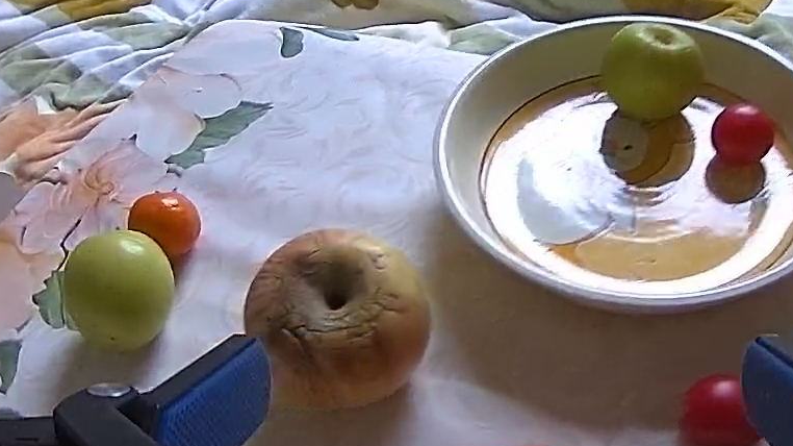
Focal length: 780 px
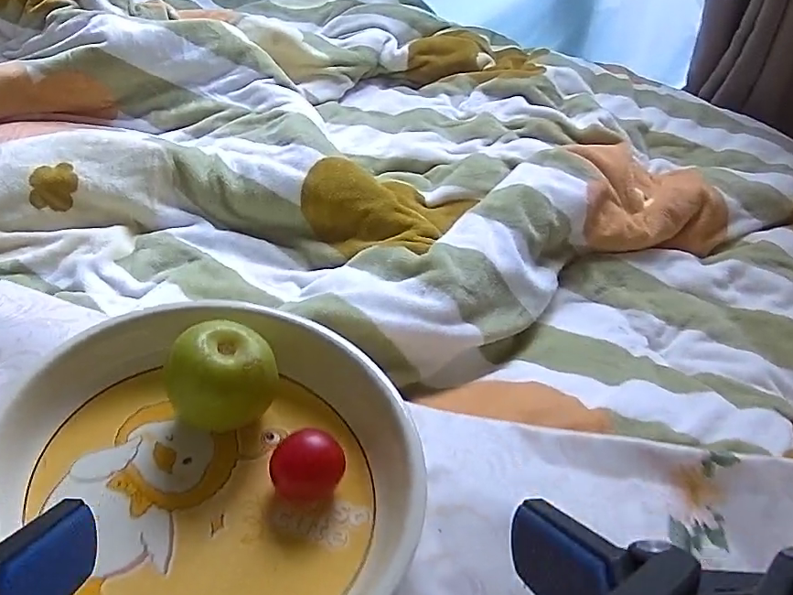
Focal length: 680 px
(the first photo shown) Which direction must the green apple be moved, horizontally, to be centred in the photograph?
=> left
